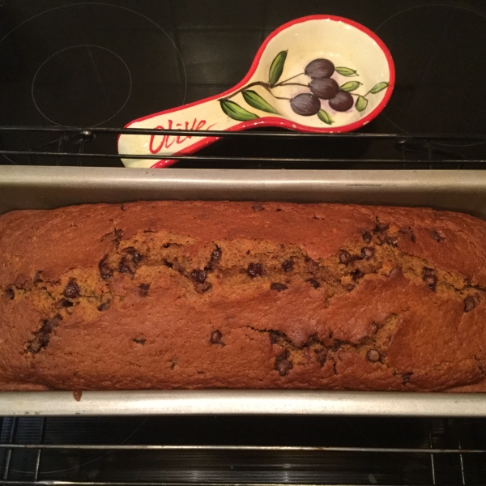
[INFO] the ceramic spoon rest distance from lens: 54.1 centimeters
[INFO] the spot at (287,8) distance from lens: 62.6 centimeters
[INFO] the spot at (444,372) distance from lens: 42.5 centimeters
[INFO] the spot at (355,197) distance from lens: 46.4 centimeters
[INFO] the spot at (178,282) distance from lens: 43.3 centimeters
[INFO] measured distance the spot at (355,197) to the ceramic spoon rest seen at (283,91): 13.1 centimeters
